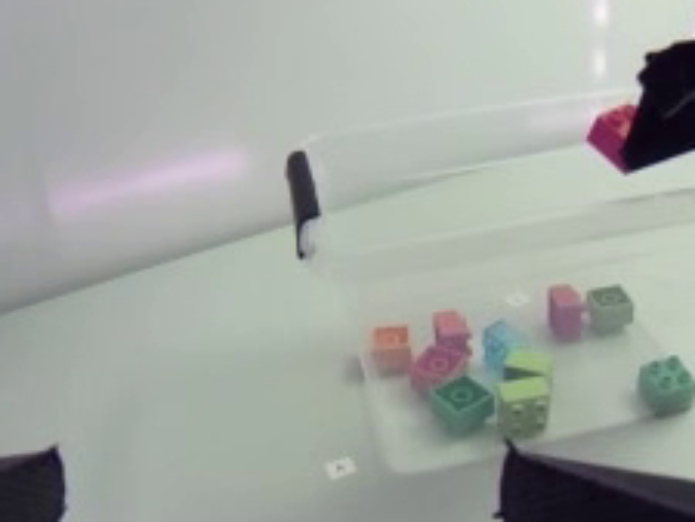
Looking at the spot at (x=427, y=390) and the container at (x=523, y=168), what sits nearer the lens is the spot at (x=427, y=390).
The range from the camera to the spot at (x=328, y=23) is 72.0 cm.
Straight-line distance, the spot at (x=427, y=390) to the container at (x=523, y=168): 19.7 cm.
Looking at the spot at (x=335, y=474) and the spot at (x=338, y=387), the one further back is the spot at (x=338, y=387).
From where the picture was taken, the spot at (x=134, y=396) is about 54.2 cm away.
